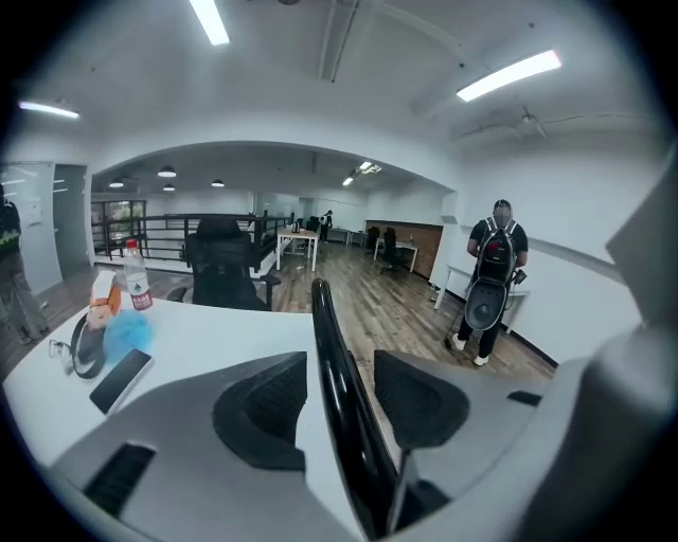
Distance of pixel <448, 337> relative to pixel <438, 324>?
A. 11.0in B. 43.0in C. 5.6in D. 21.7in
A
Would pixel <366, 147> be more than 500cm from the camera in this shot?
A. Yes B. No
B
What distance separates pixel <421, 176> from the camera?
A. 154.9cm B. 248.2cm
B
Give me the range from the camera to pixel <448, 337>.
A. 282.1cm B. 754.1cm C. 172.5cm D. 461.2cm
C
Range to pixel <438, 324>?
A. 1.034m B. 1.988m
B
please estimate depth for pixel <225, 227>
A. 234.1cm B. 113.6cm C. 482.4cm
B
